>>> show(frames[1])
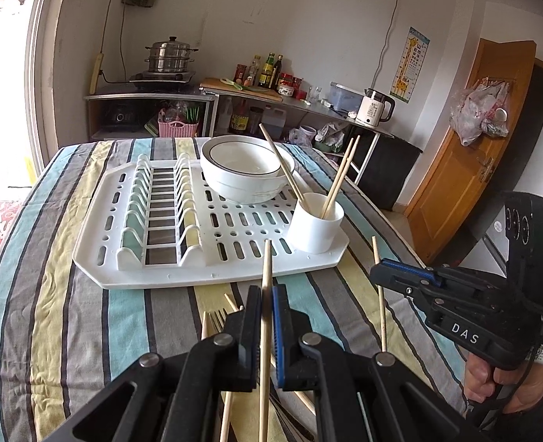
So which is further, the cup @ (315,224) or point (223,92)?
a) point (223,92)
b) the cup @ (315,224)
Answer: a) point (223,92)
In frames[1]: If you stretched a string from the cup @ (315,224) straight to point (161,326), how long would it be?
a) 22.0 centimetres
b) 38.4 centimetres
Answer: a) 22.0 centimetres
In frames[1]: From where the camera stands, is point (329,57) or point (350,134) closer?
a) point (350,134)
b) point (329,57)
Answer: b) point (329,57)
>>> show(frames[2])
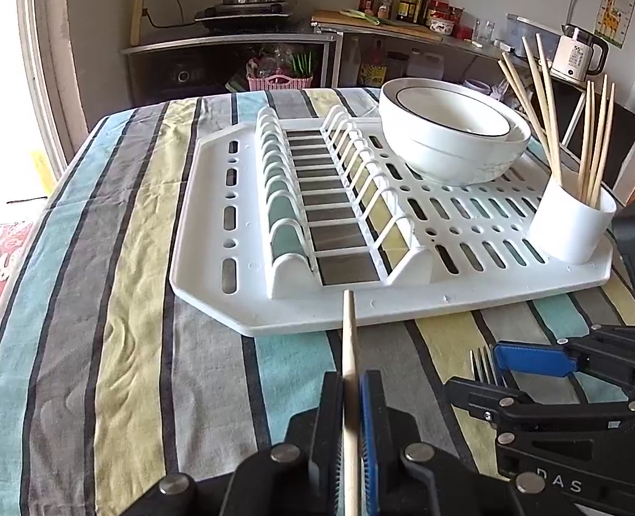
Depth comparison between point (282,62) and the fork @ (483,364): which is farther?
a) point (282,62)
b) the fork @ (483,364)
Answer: a) point (282,62)
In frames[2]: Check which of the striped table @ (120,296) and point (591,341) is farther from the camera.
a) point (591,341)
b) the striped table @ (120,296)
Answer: b) the striped table @ (120,296)
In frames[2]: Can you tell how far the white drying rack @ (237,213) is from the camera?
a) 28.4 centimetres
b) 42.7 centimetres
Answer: a) 28.4 centimetres
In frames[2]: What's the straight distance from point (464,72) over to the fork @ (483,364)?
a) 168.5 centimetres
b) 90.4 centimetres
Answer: a) 168.5 centimetres
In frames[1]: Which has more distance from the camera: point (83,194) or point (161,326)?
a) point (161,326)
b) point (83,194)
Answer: b) point (83,194)
